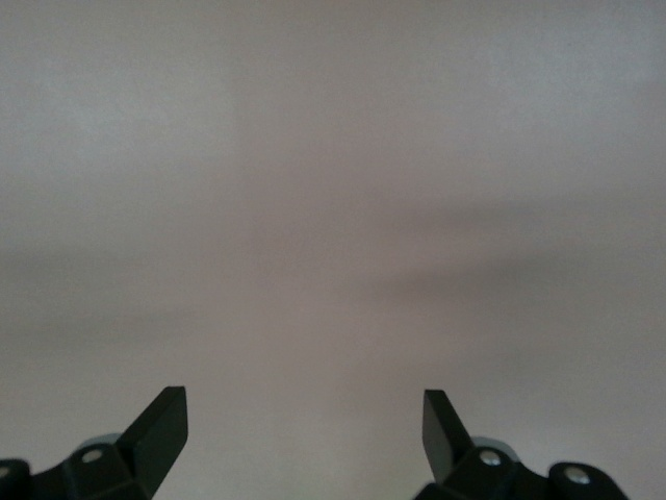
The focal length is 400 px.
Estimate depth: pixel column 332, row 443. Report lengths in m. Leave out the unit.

0.57

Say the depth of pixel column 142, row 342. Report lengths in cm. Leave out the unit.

52

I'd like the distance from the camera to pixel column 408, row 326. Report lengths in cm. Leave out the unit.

53

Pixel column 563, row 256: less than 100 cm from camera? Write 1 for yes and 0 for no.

1

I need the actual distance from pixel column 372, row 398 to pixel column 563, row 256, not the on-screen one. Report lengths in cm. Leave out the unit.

32

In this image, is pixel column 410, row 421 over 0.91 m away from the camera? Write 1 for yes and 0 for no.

0

